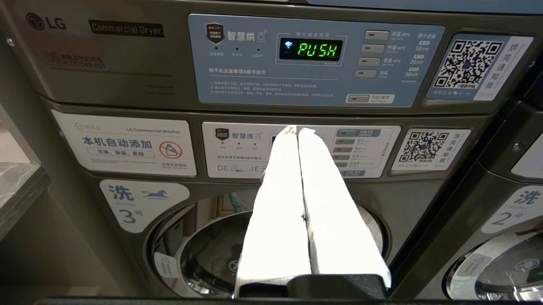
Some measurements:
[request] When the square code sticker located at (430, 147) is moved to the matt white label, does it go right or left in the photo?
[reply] left
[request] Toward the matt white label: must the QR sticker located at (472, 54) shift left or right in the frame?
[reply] left
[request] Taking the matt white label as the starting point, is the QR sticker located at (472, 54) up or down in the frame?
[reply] up
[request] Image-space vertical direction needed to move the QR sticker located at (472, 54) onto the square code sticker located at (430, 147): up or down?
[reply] down
